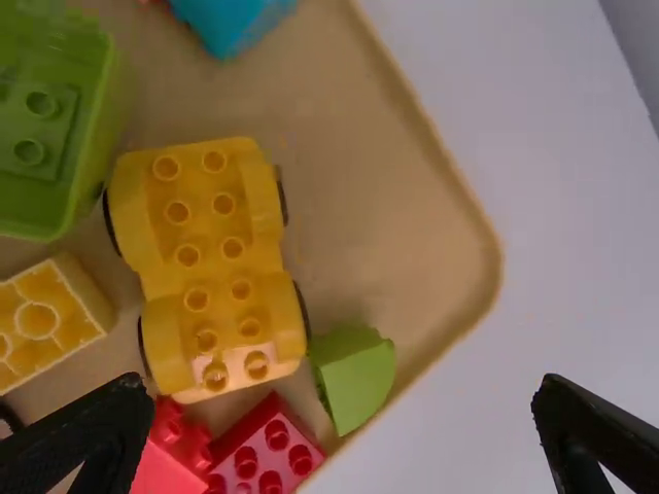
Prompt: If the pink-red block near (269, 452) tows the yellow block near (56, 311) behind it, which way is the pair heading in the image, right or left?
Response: Right.

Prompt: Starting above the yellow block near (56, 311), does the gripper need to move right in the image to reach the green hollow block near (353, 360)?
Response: Yes.

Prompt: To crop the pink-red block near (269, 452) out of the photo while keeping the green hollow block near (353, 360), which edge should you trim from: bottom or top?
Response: Bottom.

